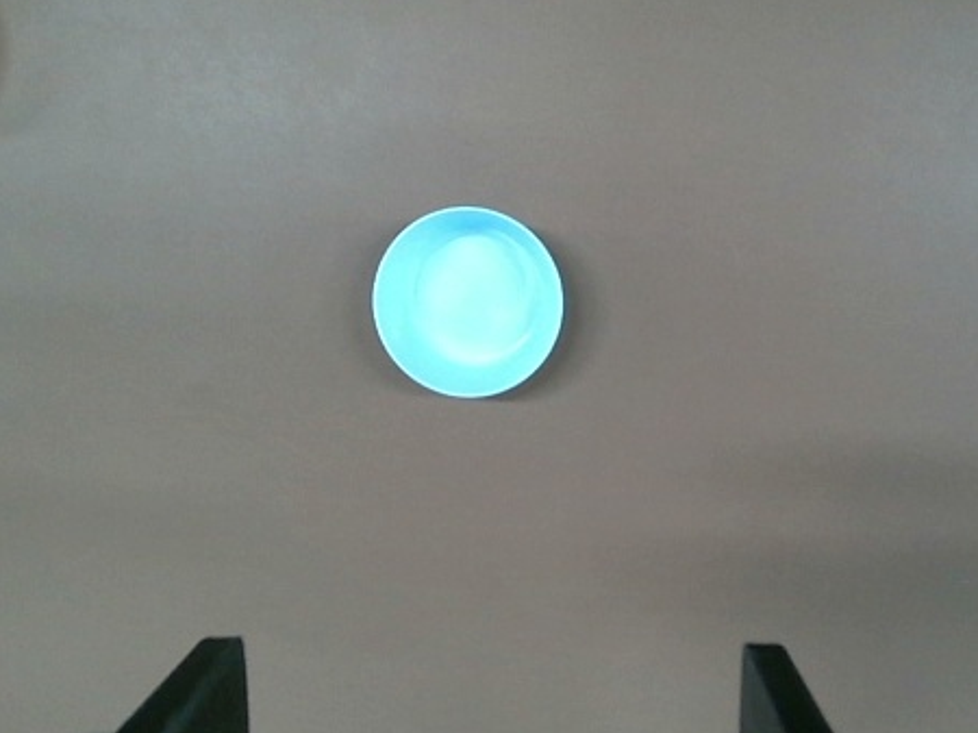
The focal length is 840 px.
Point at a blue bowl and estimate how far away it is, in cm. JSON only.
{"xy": [468, 286], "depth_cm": 57.0}
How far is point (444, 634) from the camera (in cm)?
60.9
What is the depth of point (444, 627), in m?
0.61
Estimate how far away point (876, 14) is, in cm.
53.6
